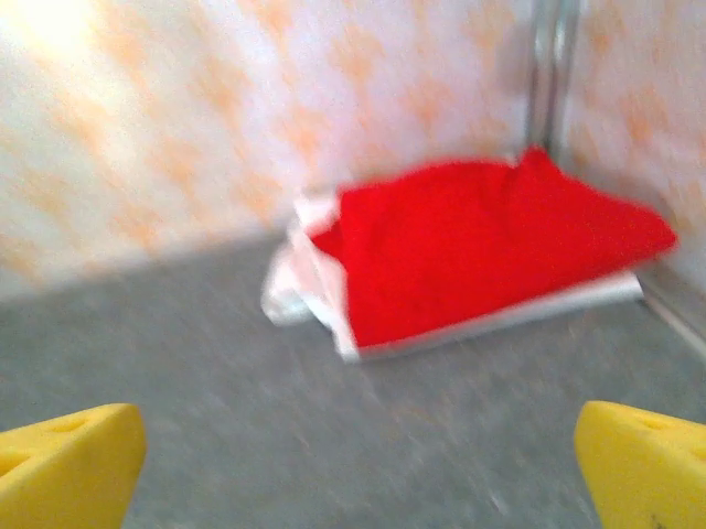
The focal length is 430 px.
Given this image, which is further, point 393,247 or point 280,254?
point 280,254

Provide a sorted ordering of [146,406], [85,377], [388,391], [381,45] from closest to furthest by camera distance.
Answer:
1. [388,391]
2. [146,406]
3. [85,377]
4. [381,45]

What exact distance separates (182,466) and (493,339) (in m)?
0.239

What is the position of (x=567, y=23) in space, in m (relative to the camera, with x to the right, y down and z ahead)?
(0.211, -0.238, 0.429)

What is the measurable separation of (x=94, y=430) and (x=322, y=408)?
241mm

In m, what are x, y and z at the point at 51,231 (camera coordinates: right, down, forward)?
(-0.345, -0.033, 0.481)

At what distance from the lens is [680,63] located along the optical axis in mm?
328

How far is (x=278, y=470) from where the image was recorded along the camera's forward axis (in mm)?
276

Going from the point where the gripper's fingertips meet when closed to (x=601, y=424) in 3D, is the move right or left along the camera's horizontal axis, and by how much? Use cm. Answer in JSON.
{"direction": "right", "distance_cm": 4.8}

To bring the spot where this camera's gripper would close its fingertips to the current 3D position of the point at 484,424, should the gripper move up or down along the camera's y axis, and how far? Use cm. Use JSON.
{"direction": "down", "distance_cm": 7.1}

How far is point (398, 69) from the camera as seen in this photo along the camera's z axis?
45.4 centimetres

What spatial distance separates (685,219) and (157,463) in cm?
45.2

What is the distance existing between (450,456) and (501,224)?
210 millimetres

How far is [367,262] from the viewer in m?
0.376

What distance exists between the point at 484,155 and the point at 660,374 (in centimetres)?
32.6

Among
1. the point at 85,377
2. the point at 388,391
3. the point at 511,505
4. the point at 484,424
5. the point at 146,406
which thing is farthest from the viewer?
the point at 85,377

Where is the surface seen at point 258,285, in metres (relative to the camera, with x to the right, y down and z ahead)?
(-0.097, 0.025, 0.424)

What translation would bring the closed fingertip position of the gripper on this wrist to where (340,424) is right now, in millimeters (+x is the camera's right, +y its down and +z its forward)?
(-12, 77, 201)

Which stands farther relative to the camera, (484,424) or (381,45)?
(381,45)

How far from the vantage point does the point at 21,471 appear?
0.211 feet

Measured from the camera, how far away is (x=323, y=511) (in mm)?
252

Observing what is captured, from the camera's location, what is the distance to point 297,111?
0.459 metres

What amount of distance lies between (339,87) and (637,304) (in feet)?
1.126

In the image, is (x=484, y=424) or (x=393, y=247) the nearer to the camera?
(x=484, y=424)

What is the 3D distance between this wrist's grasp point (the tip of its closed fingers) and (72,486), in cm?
5.3

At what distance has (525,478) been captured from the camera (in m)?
0.249

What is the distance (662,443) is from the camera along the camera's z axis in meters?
0.070
